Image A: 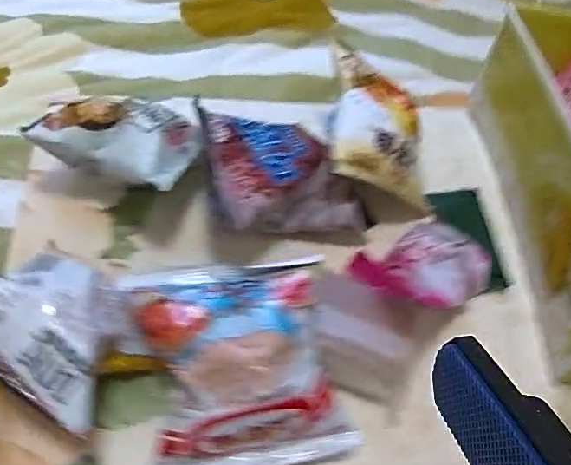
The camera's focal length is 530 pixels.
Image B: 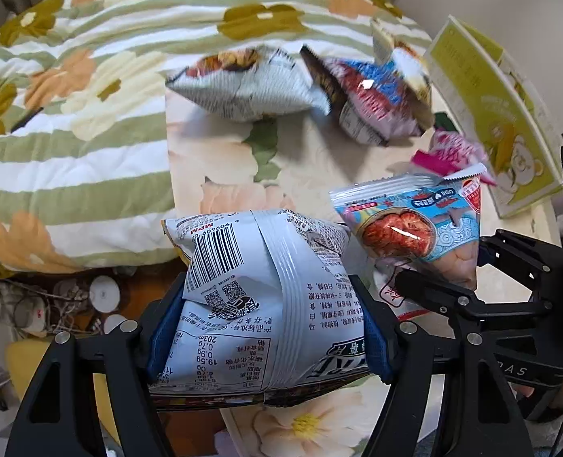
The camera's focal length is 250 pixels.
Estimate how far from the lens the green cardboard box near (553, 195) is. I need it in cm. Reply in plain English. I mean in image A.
37.8 centimetres or so.
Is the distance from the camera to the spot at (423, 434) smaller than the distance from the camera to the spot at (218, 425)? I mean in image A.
no
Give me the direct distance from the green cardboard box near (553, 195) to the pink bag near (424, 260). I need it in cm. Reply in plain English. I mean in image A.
That's roughly 13.0 centimetres.
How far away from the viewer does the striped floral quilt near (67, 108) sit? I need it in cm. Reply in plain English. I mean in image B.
About 36.8 centimetres from the camera.
